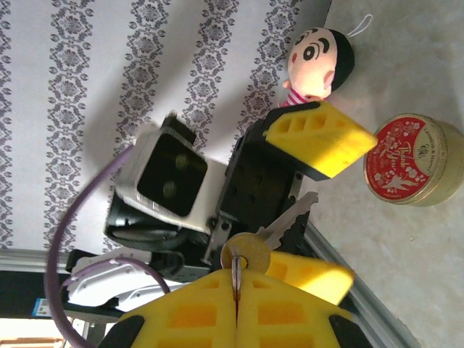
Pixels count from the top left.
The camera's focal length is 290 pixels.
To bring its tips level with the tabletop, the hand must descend 26.0 cm.
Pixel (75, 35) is 46.7 cm above the tabletop.
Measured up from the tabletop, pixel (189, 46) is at 24.9 cm.
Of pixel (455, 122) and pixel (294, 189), pixel (455, 122) is lower.
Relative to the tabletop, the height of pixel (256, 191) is 21.9 cm.
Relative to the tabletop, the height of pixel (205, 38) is 21.9 cm.
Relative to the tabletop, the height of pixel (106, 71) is 40.5 cm.
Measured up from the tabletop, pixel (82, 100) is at 44.5 cm.
